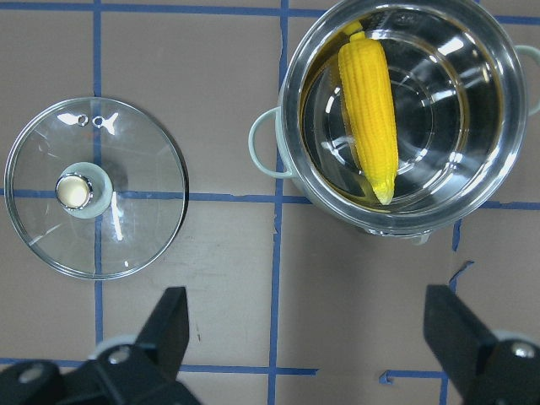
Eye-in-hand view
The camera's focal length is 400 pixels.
Is the lid's width under 20in? Write 1 for yes and 0 for no.
1
What is the real-world size of the corn at its longest, in inches?
7.4in
Determine the physical width of the corn. [inches]
2.1in
